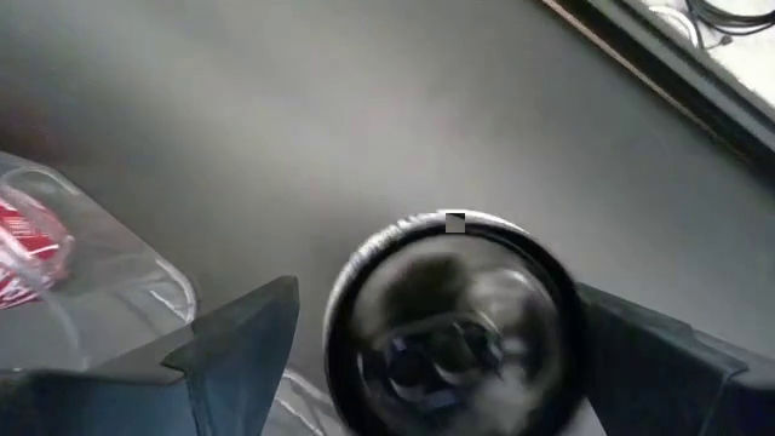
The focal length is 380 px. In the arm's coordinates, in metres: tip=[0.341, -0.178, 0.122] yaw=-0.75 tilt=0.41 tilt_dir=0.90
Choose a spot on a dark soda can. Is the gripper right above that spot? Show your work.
Dark soda can: at (451, 317)
Spot straight below the gripper: (426, 285)
Error right in the picture ≈ 0.003 m
Error up in the picture ≈ -0.002 m
Picture right, in the arm's axes = (cos(yaw), sin(yaw)) = (cos(-0.75), sin(-0.75)) = (0.732, -0.682)
Picture up, in the arm's axes = (-sin(yaw), cos(yaw)) = (0.682, 0.732)
Move = error right × picture right + error up × picture up = 0.003 × (0.732, -0.682) + (-0.002) × (0.682, 0.732) = (0.001, -0.004) m
Target = tip + move = (0.341, -0.178) + (0.001, -0.004) = (0.342, -0.182) m
Length of the move = √(0.001² + (-0.004)²) = 0.004 m
Lined up (within 0.02 m)? 0.004 < 0.02, so yes
